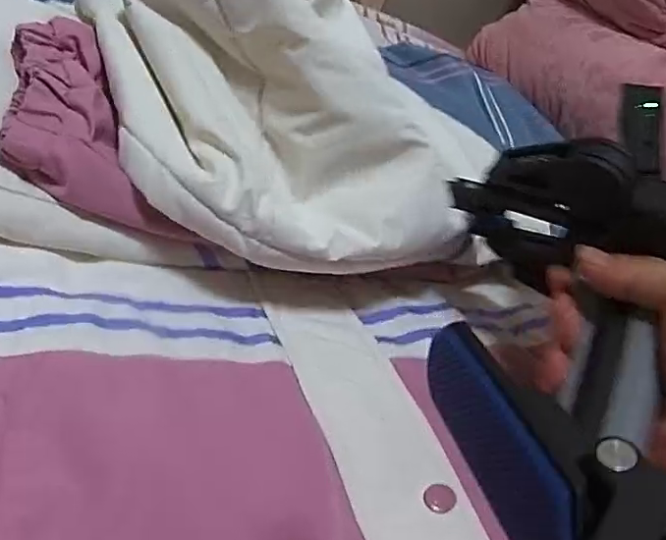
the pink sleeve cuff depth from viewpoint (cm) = 26
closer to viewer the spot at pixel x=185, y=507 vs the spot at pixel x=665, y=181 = spot at pixel x=185, y=507
